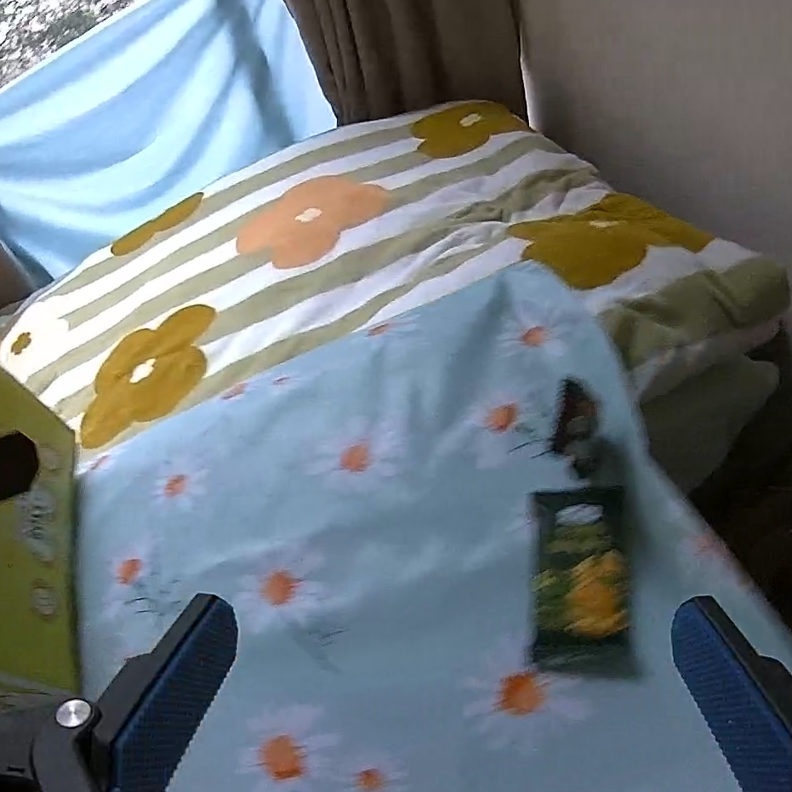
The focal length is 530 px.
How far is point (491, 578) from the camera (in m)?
0.24
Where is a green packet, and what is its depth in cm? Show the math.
Position in the image: (578, 557)
Opposite edges: (533, 579), (629, 579)
Apparent size = 629 - 533 = 96 px
True size: about 4.4 cm
Distance from the camera = focal length * true size / apparent size = 530 * 4.4 / 96 = 24.3 cm
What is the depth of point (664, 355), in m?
0.45
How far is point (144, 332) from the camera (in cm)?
69.1
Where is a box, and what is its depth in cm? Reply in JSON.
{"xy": [16, 607], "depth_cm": 21.1}
